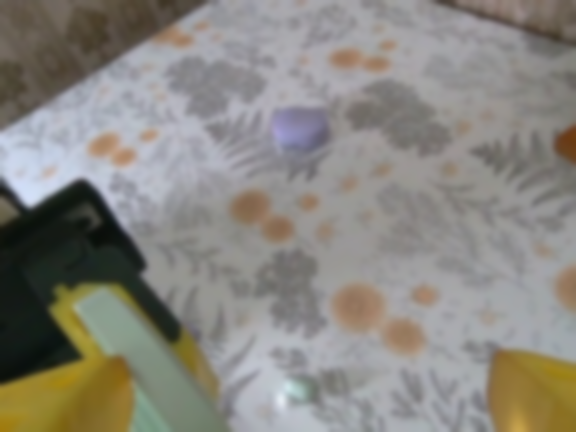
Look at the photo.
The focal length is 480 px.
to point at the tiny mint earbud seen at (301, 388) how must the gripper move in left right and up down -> 0.1 inches to the left, 7.5 inches down
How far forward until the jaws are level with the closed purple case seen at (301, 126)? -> about 15.5 inches
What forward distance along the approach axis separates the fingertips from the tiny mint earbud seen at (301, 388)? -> about 6.9 inches
